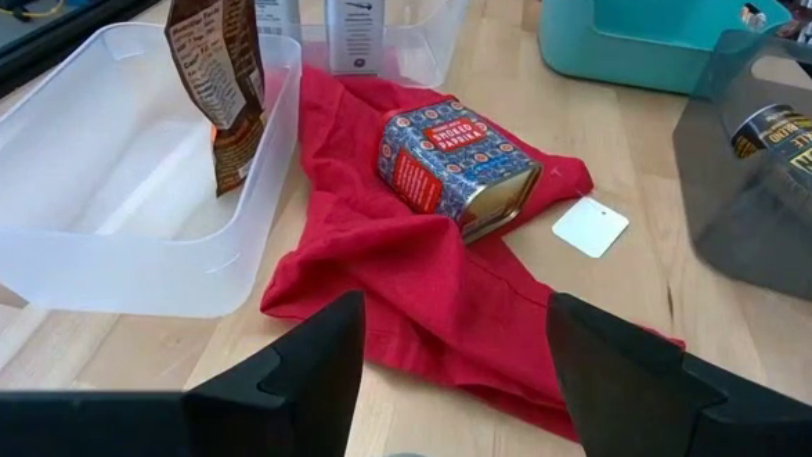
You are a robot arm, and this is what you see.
- the brown packet at pixel (210, 22) vertical misalignment, end effector frame: Up by 8.0 cm.
- the white tag at pixel (591, 225) from gripper fingertips: 22.3 cm.
- axial distance tip to the brown packet at pixel (210, 22): 15.5 cm.
- distance from fingertips to the red cloth at pixel (457, 299): 9.4 cm.
- fingertip-to-brown packet at pixel (210, 22) lateral offset: Left by 11.0 cm.
